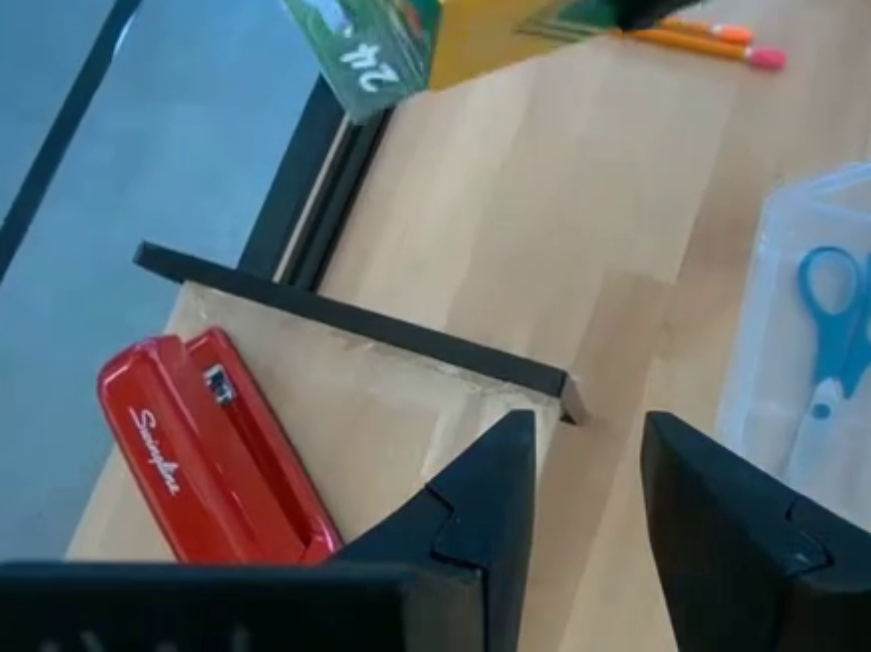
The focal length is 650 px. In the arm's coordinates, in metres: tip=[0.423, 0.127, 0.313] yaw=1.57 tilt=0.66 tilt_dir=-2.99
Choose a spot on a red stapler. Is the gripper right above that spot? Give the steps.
Red stapler: pixel (208, 455)
Spot straight below the gripper: (608, 508)
Gap right in the picture: about -0.146 m
Gap up in the picture: about 0.012 m
Picture right, in the arm's axes = (cos(yaw), sin(yaw)) = (cos(1.57), sin(1.57)) = (0.001, 1.000)
Picture up, in the arm's axes = (-sin(yaw), cos(yaw)) = (-1.000, 0.001)
Move = gap right * picture right + gap up * picture up = -0.146 * (0.001, 1.000) + 0.012 * (-1.000, 0.001) = (-0.012, -0.146) m
Target = tip + move = (0.423, 0.127) + (-0.012, -0.146) = (0.411, -0.019) m
Length of the move = sqrt((-0.012)^2 + (-0.146)^2) = 0.146 m
Lined up (within 0.02 m)? 0.146 >= 0.02, so no
